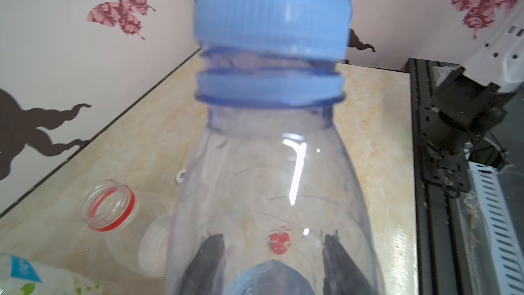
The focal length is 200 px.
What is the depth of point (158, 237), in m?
0.173
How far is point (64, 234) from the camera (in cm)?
35.7
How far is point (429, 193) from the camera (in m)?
0.357
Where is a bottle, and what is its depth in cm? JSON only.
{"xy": [132, 218], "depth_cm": 14.9}
